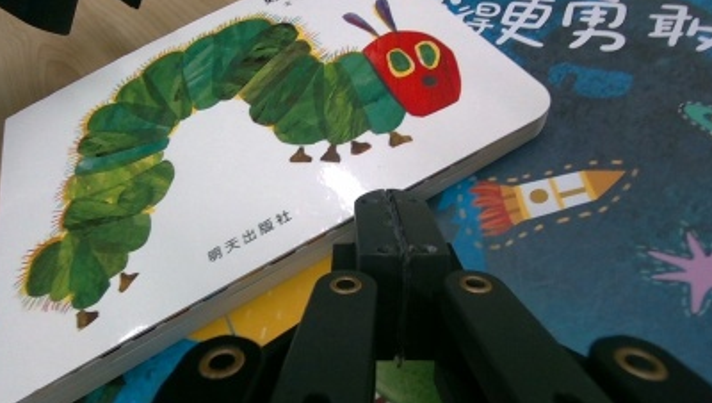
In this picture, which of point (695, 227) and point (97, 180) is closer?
point (695, 227)

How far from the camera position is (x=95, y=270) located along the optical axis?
101 millimetres

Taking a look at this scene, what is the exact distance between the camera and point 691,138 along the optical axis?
0.358 ft

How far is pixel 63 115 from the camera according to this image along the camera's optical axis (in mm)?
160

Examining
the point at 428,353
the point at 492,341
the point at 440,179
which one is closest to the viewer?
the point at 492,341

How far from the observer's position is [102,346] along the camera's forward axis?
0.090 metres

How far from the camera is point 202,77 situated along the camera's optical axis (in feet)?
0.490

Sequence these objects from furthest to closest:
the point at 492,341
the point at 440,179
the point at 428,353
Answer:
1. the point at 440,179
2. the point at 428,353
3. the point at 492,341

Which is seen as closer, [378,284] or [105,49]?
[378,284]

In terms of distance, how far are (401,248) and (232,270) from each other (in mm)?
44

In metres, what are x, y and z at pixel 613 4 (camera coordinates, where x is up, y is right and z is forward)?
(0.072, 0.094, 0.140)

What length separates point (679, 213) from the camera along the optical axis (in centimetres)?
10.0

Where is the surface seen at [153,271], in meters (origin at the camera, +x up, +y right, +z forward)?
(-0.018, -0.051, 0.097)

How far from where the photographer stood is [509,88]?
0.106m

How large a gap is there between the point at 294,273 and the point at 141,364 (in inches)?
2.19

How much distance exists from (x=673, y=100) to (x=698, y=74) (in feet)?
0.043

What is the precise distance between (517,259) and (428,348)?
0.041m

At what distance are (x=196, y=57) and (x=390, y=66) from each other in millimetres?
87

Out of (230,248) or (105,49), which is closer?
(230,248)

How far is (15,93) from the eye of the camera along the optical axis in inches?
10.34

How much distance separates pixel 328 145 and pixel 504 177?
0.054 m

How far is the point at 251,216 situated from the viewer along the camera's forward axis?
0.328ft

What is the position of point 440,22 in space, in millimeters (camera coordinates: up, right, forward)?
(63, 30, 135)
